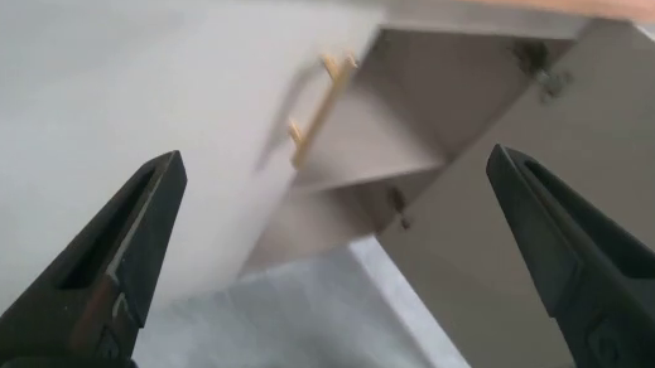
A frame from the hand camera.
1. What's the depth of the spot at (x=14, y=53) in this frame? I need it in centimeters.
~20.3 cm
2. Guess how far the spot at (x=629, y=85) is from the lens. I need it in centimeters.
~51.8 cm
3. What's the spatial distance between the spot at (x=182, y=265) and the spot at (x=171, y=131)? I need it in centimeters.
~31.0 cm
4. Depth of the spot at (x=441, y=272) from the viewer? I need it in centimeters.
~82.8 cm
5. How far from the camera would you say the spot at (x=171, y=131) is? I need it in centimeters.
~31.2 cm
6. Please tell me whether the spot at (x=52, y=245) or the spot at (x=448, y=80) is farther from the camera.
the spot at (x=448, y=80)
